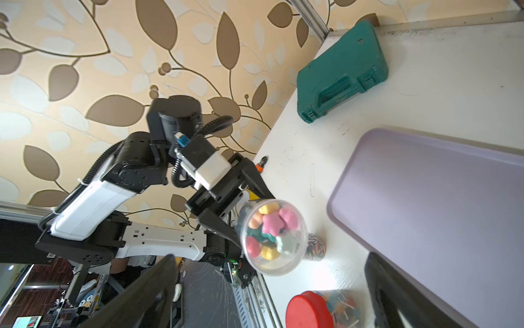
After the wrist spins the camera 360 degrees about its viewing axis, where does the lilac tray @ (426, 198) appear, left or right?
right

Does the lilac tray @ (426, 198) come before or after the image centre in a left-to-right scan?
after

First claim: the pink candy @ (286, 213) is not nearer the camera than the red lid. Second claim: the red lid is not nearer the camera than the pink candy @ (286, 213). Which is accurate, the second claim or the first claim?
the second claim

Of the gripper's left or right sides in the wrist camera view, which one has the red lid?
right

